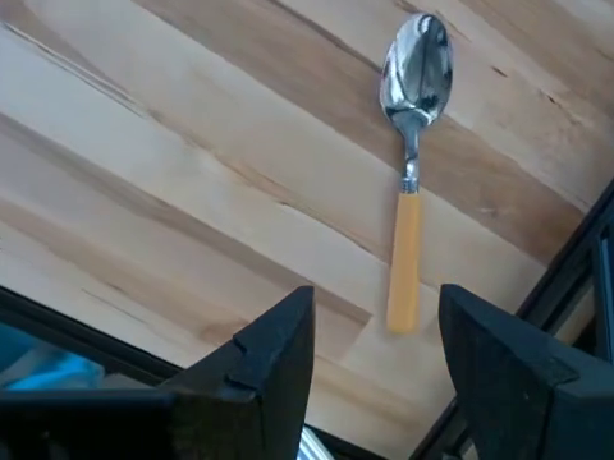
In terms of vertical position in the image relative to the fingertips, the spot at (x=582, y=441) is further down.
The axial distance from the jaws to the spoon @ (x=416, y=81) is 0.153 meters.
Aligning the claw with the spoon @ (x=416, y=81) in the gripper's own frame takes 0.030 meters to the right and 0.053 meters up.
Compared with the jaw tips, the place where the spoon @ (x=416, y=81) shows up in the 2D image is higher.
